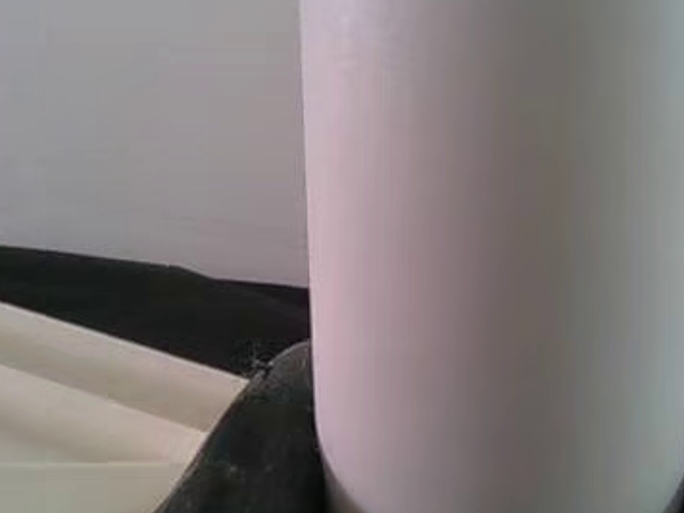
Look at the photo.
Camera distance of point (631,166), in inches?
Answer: 2.1
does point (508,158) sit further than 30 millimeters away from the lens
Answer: yep
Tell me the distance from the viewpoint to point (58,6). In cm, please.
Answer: 54.0
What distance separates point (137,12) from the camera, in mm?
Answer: 529
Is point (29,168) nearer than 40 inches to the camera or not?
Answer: yep
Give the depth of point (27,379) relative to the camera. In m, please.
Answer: 0.342
